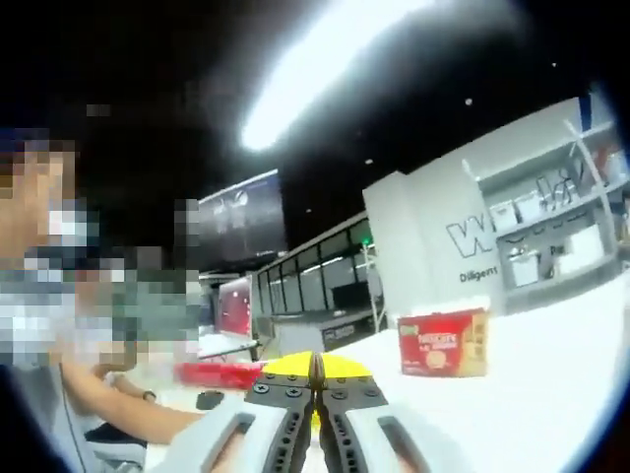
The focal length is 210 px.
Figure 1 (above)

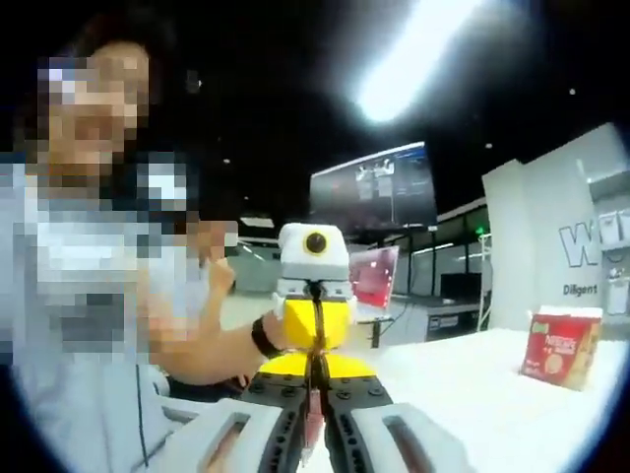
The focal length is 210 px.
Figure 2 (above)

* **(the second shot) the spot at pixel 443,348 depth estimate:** 0.63 metres
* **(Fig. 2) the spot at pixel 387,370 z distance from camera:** 0.50 metres
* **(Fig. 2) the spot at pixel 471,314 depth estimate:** 1.99 metres
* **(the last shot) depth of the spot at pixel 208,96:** 1.50 metres
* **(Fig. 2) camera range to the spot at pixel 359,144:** 2.28 metres
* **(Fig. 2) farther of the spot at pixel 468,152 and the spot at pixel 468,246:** The spot at pixel 468,246
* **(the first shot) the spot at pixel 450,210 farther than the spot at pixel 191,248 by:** 1.39 metres
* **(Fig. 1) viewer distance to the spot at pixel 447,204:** 2.28 metres
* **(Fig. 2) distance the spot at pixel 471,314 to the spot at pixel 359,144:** 2.54 metres
